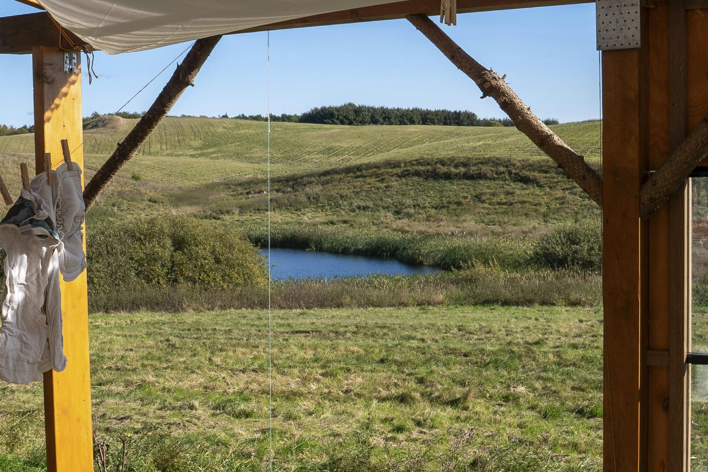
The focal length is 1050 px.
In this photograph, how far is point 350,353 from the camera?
12900mm

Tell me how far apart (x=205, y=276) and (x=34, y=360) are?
11.0m

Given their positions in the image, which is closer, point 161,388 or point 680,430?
point 680,430

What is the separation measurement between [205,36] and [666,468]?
5.77 ft

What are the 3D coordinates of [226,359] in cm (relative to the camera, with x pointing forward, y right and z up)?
(1266, -155, -151)

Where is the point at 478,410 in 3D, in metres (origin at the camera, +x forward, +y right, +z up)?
(11.67, 1.40, -1.96)

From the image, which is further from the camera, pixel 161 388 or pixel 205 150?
pixel 205 150

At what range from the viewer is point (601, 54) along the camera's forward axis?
265 cm

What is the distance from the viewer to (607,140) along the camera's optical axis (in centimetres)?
268

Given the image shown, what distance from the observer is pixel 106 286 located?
44.8ft

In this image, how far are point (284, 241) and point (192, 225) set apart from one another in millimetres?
1482

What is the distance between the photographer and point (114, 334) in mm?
12980

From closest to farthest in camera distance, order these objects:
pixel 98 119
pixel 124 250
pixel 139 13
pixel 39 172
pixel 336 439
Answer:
pixel 139 13, pixel 39 172, pixel 336 439, pixel 124 250, pixel 98 119

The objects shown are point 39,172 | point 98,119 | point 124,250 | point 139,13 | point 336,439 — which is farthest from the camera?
point 98,119

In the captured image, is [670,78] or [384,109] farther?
[384,109]

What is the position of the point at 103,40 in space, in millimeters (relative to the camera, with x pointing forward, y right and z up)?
(2847, -673, 522)

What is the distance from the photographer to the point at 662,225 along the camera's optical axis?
8.90 feet

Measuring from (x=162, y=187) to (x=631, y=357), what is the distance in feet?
41.1

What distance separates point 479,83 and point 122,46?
0.99 metres

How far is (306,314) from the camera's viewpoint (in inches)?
549

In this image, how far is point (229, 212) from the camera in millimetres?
14484

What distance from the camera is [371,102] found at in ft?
52.1

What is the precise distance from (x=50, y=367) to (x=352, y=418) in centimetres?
875
